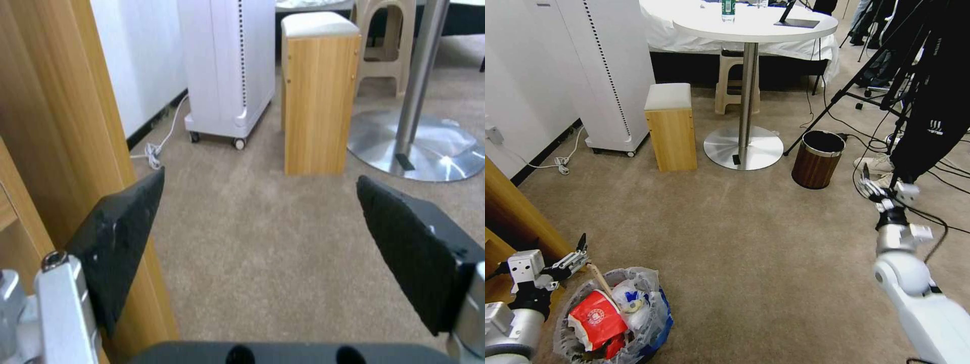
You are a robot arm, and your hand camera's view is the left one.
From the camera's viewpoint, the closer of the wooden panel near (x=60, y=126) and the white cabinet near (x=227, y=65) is the wooden panel.
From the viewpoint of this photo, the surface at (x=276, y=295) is 0.635 m away.
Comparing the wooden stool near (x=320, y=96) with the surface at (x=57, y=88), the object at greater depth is the wooden stool near (x=320, y=96).
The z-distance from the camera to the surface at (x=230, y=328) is 0.586 m.
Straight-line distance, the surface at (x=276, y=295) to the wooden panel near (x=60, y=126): 0.528 m.
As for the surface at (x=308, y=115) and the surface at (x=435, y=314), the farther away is the surface at (x=308, y=115).
